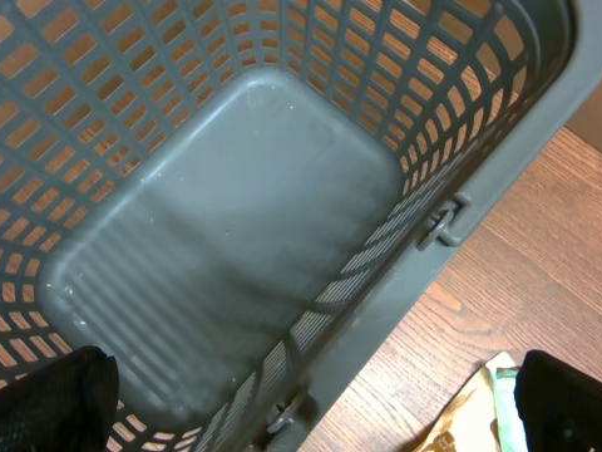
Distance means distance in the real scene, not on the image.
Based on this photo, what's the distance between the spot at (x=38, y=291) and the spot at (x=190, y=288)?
about 0.149 m

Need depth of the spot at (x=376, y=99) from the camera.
about 0.401 m

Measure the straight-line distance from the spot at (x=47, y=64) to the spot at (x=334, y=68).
about 0.248 m

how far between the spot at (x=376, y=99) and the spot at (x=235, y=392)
about 0.318 m

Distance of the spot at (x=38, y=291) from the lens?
about 0.409 m

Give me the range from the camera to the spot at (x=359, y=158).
about 0.456 m

